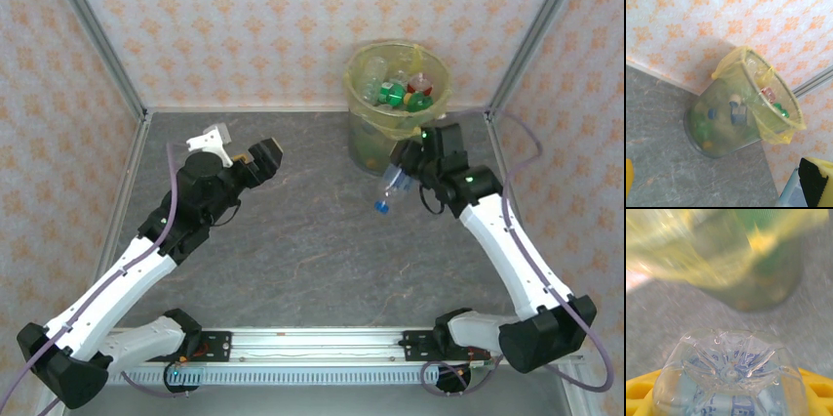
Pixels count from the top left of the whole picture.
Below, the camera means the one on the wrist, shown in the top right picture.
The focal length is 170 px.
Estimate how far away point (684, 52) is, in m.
0.581
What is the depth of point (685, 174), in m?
0.460
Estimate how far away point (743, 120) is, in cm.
41.4
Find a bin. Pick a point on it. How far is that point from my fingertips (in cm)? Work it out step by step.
Where the fingertips would meet: pixel (714, 166), depth ~ 9.4 cm
Bin: pixel (728, 116), depth ~ 43.4 cm
Ahead = object depth - fingertip depth = 43.4 - 9.4 = 34.0 cm
Right of the fingertips ~ 3.8 cm
Down from the fingertips ~ -0.2 cm
Distance = sqrt(ahead**2 + right**2 + down**2) = sqrt(34.0**2 + 3.8**2 + (-0.2)**2) = 34.2 cm
